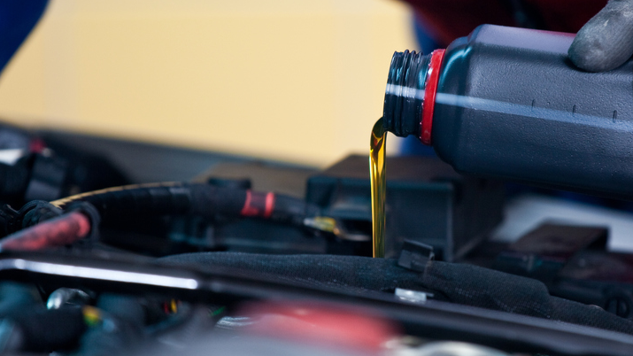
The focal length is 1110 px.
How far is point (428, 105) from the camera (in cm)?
46.5
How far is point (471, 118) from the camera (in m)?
0.455
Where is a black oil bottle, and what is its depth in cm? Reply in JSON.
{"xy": [609, 149], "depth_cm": 45.2}
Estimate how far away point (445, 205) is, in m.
0.562
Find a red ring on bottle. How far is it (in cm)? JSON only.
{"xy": [431, 96], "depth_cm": 46.4}
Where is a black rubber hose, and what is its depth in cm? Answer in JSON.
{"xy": [192, 201], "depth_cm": 53.8}
